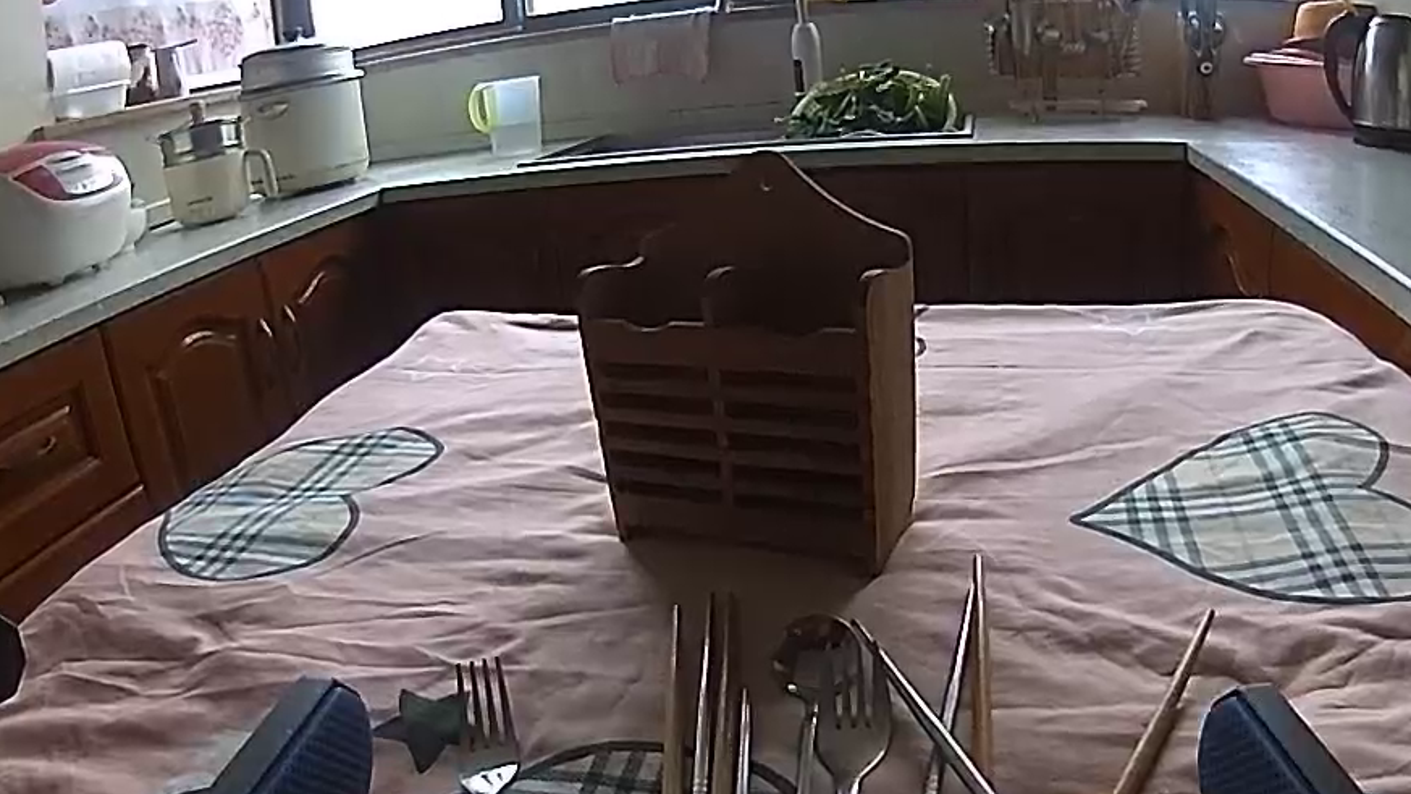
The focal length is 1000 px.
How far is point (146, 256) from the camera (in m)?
1.356
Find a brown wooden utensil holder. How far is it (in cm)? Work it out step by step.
Pixel: (753, 387)
Endpoints: (743, 162), (750, 544)
Size in pixels = sqrt((750 - 743)**2 + (544 - 162)**2) = 382 px
Physical size ~ 18.8 cm
Depth = focal length * physical size / size in pixels = 1000 * 18.8 / 382 = 49.2 cm
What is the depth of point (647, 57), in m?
2.106
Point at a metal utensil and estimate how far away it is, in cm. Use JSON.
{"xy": [852, 722], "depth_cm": 35.4}
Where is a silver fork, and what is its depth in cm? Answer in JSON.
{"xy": [484, 678], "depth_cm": 39.1}
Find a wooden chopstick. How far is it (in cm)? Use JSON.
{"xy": [673, 722], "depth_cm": 35.7}
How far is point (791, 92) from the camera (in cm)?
205.5
